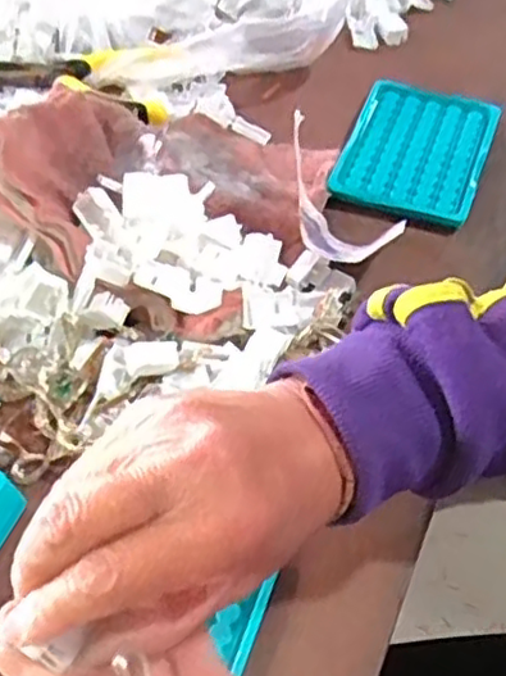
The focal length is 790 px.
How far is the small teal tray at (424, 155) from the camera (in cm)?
55.5
